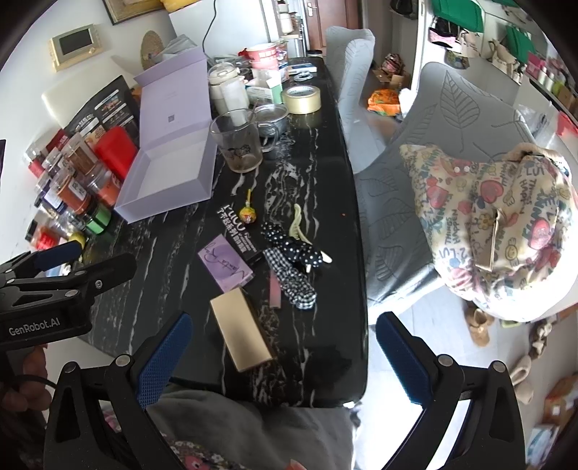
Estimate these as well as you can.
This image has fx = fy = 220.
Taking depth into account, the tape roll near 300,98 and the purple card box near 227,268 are 45.1cm apart.
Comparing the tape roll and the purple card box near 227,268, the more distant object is the tape roll.
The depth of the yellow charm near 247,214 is 34.6cm.
